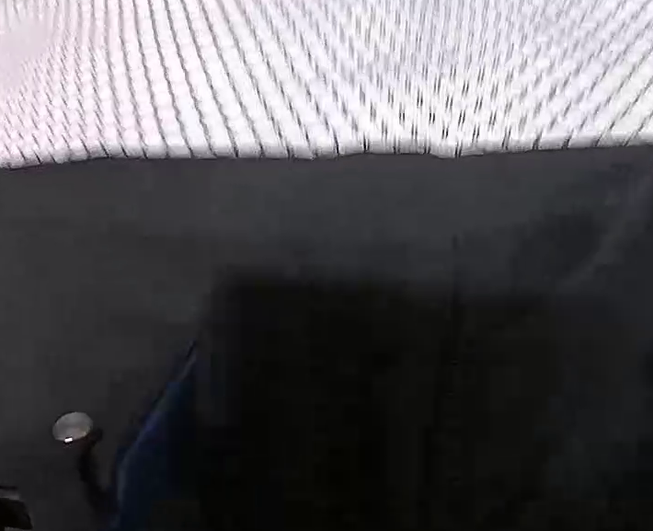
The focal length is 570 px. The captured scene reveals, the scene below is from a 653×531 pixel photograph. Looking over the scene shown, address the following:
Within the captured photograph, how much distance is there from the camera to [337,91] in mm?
225

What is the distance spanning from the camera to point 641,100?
0.620 feet

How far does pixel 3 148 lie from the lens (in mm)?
262

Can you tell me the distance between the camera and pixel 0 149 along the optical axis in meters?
0.263

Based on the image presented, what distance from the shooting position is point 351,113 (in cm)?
21.8

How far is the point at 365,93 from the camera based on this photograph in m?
0.221
